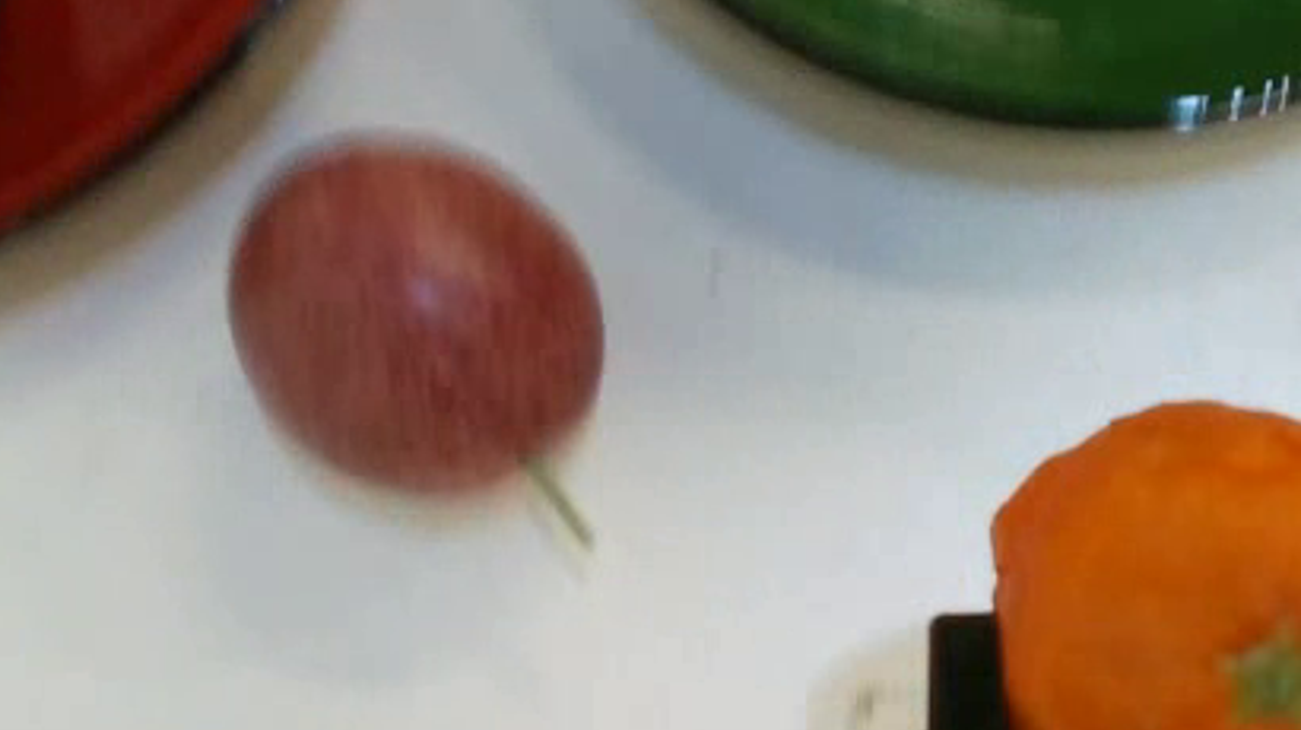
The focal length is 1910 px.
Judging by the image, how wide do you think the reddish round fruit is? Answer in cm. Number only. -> 6.5
